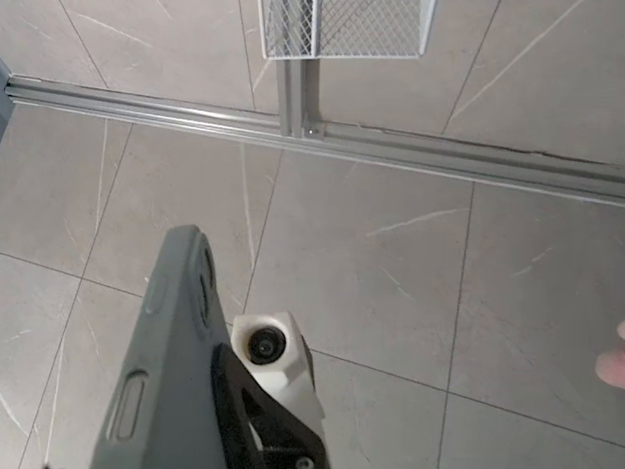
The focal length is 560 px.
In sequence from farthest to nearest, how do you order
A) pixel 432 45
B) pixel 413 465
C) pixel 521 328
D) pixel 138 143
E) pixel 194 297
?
pixel 138 143 > pixel 521 328 > pixel 413 465 > pixel 432 45 > pixel 194 297

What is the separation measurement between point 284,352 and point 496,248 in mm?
607

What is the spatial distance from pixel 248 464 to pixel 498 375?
65.3cm

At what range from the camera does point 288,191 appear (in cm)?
87.5

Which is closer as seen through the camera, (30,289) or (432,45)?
(432,45)

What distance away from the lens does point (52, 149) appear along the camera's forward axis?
0.889 meters

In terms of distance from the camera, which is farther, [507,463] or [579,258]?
[579,258]

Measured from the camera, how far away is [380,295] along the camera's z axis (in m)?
0.832

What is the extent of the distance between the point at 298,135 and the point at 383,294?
0.234 m

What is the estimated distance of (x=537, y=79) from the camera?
724 mm

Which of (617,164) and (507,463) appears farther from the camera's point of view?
(617,164)

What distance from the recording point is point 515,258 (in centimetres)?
85.1

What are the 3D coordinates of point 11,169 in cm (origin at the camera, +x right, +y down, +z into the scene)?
(-51.5, -10.1, 87.6)

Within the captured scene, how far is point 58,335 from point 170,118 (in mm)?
370

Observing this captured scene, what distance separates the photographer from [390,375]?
0.800 metres

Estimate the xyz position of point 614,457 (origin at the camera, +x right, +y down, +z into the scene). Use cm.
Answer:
(29.5, 21.8, 78.4)

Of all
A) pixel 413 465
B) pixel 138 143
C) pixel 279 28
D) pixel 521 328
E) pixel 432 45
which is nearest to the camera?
pixel 279 28

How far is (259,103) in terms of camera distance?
85.8cm

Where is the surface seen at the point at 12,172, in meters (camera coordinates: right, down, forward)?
(-0.513, -0.097, 0.875)

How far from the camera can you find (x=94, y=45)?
77.4cm

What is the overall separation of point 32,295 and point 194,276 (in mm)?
754

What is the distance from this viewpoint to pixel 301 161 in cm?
88.8

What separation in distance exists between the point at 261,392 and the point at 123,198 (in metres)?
0.701
